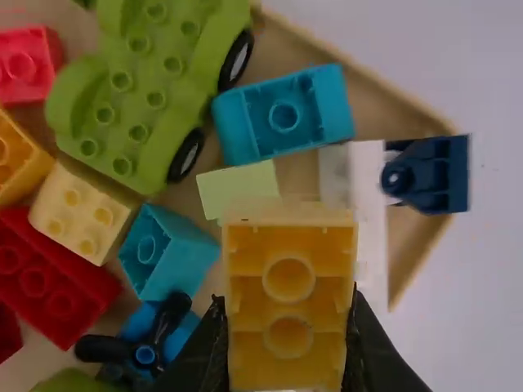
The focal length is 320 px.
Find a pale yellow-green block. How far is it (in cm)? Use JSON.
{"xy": [222, 187], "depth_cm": 13.5}
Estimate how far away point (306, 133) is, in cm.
14.3
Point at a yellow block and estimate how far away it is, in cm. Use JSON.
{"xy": [289, 252], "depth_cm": 7.3}
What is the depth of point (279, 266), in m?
0.075
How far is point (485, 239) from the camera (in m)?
0.170
